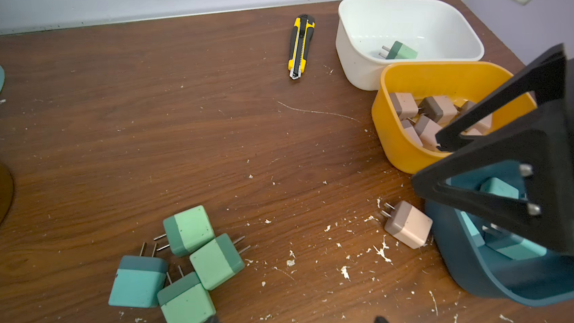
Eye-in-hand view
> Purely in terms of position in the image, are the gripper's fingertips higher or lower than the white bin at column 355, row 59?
lower
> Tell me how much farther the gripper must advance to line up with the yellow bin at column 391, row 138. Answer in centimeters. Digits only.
26.1
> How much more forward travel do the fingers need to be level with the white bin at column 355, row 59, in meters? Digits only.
0.359
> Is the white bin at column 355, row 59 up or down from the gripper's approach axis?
up
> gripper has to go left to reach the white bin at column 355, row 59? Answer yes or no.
no
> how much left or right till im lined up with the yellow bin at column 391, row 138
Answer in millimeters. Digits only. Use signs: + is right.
140
